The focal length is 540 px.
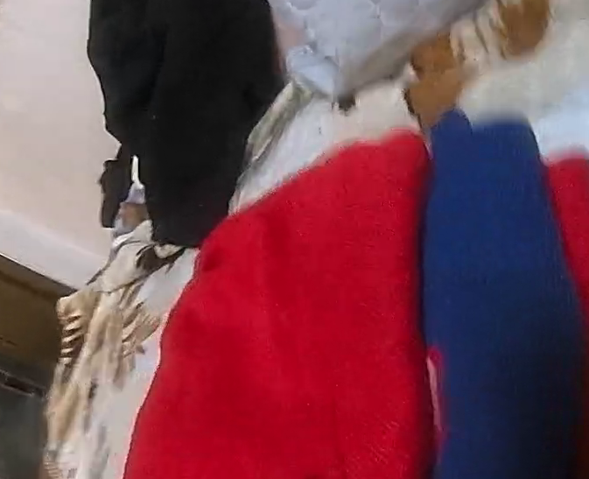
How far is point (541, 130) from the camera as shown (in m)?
0.182

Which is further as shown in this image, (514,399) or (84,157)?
(84,157)

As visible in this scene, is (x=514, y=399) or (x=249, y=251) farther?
(x=249, y=251)

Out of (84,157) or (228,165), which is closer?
(228,165)

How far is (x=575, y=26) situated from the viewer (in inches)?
7.35

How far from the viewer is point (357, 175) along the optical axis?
0.566ft

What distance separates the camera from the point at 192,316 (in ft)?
0.731

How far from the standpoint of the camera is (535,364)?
0.101 metres

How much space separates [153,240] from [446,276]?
1.628ft

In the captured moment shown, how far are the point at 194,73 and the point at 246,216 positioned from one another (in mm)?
304

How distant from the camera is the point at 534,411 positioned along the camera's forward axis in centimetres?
9.6

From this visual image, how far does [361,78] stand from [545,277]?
0.707 feet

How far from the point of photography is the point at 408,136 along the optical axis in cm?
17.2

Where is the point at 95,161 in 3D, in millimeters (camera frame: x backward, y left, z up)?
(-1118, 442, 180)

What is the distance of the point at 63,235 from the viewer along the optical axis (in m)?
1.359

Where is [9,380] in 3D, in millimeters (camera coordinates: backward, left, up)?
(-1173, 732, -293)

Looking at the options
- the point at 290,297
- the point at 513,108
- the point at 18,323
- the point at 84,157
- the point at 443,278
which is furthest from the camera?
the point at 18,323

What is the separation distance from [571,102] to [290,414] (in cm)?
14.5

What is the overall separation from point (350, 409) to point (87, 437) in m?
0.636

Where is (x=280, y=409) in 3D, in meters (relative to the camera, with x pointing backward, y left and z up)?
(-0.152, 0.005, -0.049)

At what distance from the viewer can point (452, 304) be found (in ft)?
0.408

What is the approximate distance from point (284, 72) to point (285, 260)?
0.365 m

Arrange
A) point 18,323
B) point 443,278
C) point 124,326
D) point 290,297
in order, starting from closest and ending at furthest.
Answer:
point 443,278
point 290,297
point 124,326
point 18,323
